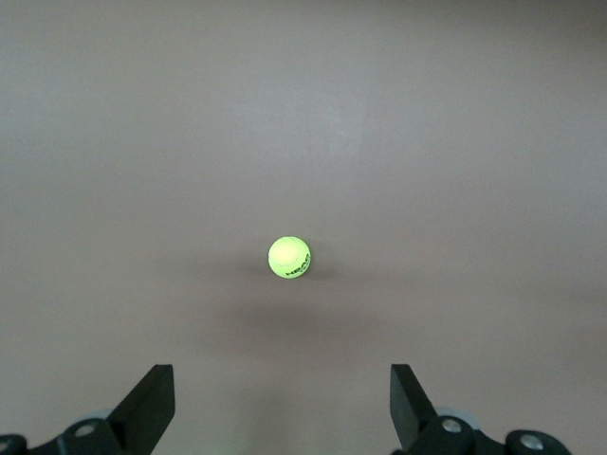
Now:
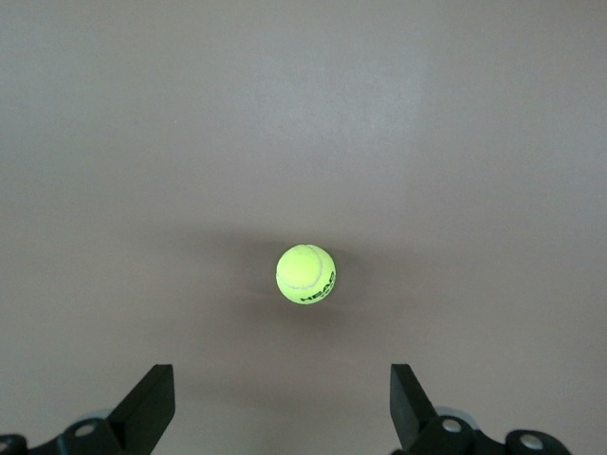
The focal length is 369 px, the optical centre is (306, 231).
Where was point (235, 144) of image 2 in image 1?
[236, 168]
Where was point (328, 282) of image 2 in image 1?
[305, 260]
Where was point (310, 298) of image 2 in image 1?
[292, 272]
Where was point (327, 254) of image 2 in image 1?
[303, 242]
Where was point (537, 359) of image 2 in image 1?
[462, 313]
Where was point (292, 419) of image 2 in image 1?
[286, 369]
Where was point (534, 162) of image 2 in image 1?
[445, 170]
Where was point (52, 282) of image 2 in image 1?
[106, 274]
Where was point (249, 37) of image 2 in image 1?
[243, 94]
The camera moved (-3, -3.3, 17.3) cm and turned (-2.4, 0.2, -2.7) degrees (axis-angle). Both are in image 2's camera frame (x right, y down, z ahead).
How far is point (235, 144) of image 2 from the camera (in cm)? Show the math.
In image 1: (236, 168)
Lens distortion: small
Corrected for the turn = (236, 168) rotated by (2.4, -0.2, 2.7) degrees = (238, 149)
Disparity in y = 149 - 144 = 5 px, too small to triangulate
Depth by eye ~ 41.9 cm
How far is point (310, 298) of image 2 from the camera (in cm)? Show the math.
In image 1: (292, 272)
Lens distortion: small
Corrected for the turn = (292, 272) rotated by (2.4, -0.2, 2.7) degrees = (289, 256)
Disparity in y = 256 - 298 = -42 px
Pixels from centre = 256 - 231 = 25 px
Depth = (focal length * move down - pixels from centre * move ahead) / disparity = (369 * (-3.3) - 25 * 17.3) / (-42) = (-1217.7 - 432.5) / (-42) = -1650.2 / (-42) = 39.3 cm
